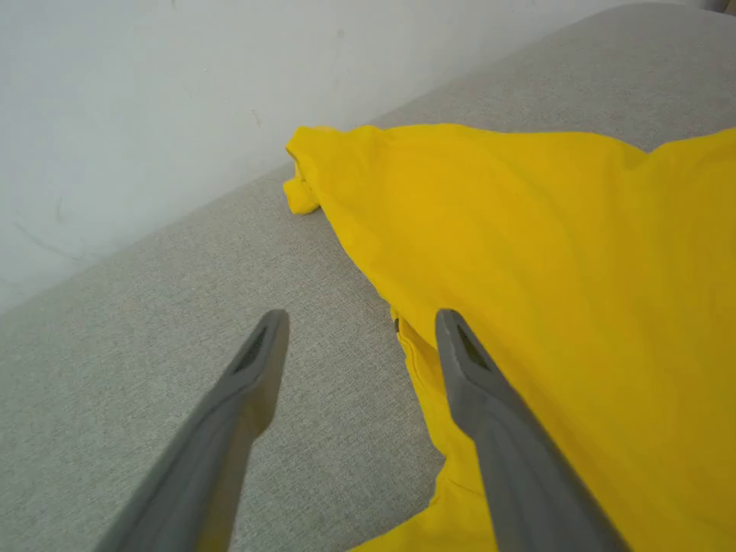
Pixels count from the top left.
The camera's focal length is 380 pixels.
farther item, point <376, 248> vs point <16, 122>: point <16, 122>
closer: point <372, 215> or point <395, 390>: point <395, 390>
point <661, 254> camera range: 0.185 m
